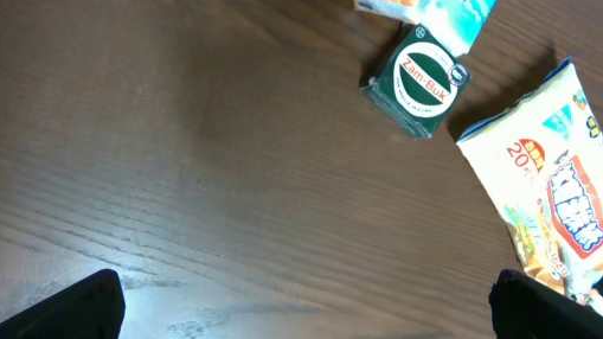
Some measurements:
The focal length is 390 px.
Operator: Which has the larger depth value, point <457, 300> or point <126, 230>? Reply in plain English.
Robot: Farther: point <457, 300>
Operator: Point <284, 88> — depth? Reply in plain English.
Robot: Depth: 28.0 cm.
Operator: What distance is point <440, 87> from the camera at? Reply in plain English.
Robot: 28.6 cm or so.
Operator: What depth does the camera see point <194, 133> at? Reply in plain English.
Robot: Close to 26.5 cm.
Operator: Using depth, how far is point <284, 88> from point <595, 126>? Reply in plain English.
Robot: The distance is about 25.2 cm.
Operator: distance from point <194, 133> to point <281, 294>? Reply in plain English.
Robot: roughly 13.2 cm
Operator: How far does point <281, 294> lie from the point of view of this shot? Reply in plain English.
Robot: Depth: 28.6 cm.
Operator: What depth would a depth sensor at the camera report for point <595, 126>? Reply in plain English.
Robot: Close to 30.5 cm.
